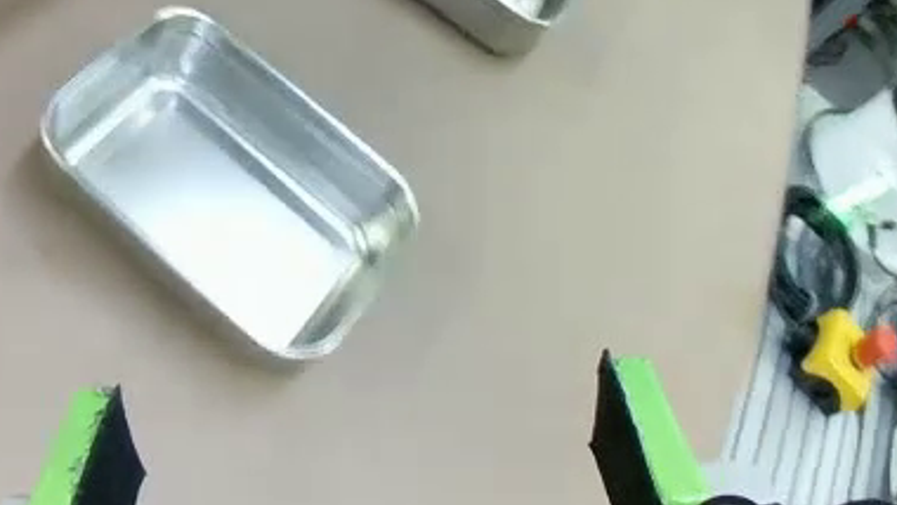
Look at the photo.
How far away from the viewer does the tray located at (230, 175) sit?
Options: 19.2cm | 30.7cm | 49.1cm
49.1cm
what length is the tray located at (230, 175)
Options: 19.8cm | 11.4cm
19.8cm
